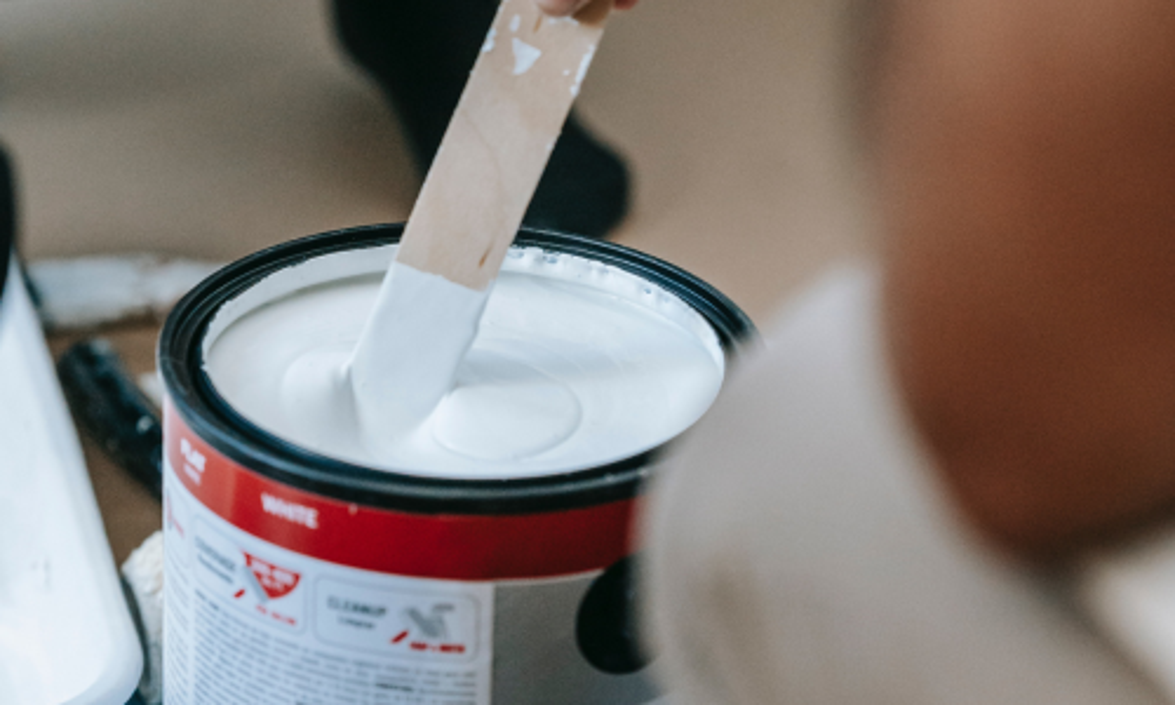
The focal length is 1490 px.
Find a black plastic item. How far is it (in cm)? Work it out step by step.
Location: (381, 482)
Edges: (170, 388), (753, 337)
Size in the image = √((753 − 170)² + (388 − 337)²) = 585 px
Actual size ≈ 16.8 cm
Depth = focal length × actual size / size in the image = 1490 × 16.8 / 585 = 42.8 cm
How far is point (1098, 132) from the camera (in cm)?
25.3
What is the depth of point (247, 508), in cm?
43.2
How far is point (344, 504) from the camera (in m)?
0.415
